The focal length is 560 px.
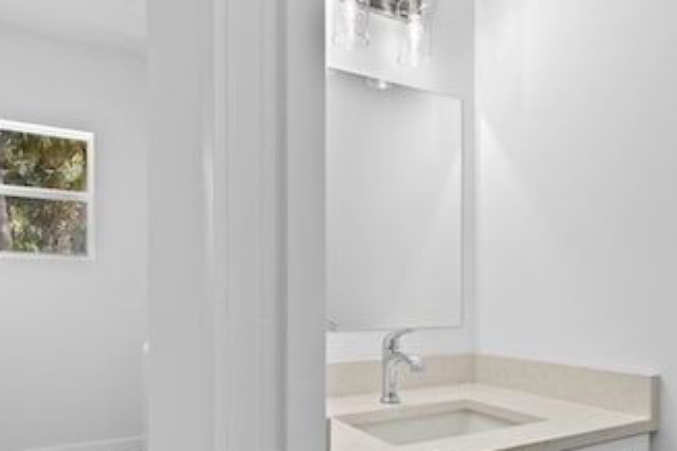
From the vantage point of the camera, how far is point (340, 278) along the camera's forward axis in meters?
1.68

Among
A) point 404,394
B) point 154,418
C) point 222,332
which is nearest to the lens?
point 222,332

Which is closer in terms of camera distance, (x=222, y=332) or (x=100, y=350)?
(x=222, y=332)

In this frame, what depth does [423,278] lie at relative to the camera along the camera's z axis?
1.81m

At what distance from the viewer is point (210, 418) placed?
786 millimetres

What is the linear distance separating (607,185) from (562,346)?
0.47 meters

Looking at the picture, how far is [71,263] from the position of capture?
3.73 m

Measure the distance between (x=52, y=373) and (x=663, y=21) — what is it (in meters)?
3.73

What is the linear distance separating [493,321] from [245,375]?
1240 mm

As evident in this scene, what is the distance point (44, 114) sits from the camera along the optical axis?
12.4 ft

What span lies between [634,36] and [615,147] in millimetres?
279

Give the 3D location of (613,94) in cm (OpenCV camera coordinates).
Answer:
(74, -34, 150)

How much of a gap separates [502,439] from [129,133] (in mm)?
3570

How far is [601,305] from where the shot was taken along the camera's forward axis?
1.46m

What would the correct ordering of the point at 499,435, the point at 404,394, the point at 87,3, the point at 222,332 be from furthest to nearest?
1. the point at 87,3
2. the point at 404,394
3. the point at 499,435
4. the point at 222,332

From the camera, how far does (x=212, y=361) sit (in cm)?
78

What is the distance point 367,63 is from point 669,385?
127cm

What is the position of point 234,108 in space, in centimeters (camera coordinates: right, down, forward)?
(-14, -15, 80)

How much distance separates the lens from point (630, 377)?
1.33 meters

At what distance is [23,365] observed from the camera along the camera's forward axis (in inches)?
139

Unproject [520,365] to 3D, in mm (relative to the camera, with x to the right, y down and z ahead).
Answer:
(575, 444, 1667)

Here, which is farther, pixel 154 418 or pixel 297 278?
pixel 154 418

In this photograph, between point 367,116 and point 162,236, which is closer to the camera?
point 162,236
